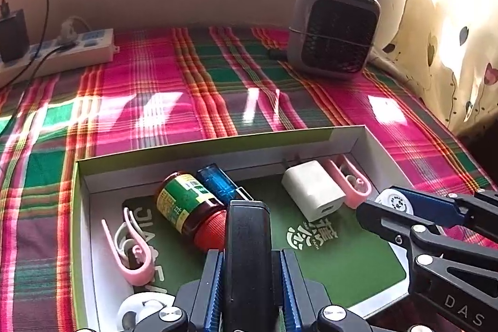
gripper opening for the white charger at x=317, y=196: 3.4cm.
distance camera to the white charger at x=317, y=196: 20.0cm.
